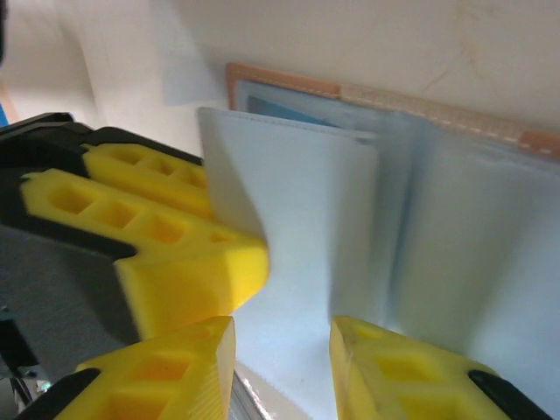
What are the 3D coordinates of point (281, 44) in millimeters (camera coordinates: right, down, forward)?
(1, -51, 105)

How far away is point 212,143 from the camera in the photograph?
0.091 metres

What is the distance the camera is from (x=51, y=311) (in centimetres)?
8.3

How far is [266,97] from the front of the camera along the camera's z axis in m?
0.106

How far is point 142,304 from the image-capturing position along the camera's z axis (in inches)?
3.06

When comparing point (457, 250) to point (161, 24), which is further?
point (161, 24)

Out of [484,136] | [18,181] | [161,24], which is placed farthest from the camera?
[161,24]

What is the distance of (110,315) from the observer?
0.265 ft

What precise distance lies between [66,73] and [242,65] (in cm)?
55.1

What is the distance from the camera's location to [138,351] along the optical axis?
0.070 meters

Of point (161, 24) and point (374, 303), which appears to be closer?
point (374, 303)

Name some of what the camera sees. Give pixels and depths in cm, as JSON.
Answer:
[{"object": "holder", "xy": [289, 83], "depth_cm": 10.3}, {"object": "sleeve page", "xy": [307, 237], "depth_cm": 8.8}]

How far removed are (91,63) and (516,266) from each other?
0.554m

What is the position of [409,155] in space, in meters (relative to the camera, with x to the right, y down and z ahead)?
(0.028, -0.012, 0.072)

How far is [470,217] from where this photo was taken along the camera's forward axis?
0.218 feet

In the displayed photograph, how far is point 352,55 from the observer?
8.2cm
